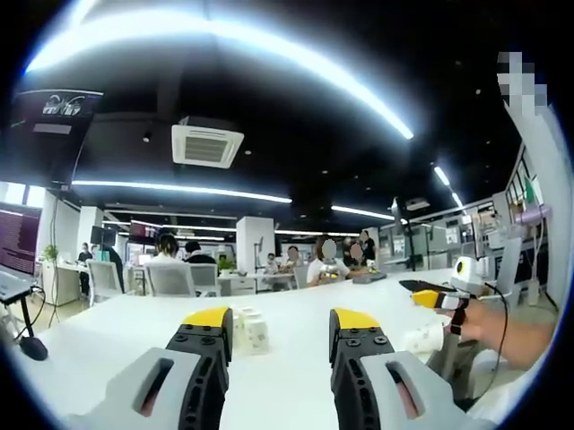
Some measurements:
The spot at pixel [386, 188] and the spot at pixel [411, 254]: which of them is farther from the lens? the spot at pixel [386, 188]
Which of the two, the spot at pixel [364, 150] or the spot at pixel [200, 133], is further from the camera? the spot at pixel [364, 150]
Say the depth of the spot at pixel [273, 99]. 2.03 metres
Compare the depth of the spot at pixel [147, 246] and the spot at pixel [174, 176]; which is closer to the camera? the spot at pixel [147, 246]
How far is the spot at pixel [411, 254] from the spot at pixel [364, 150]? 2.01 metres
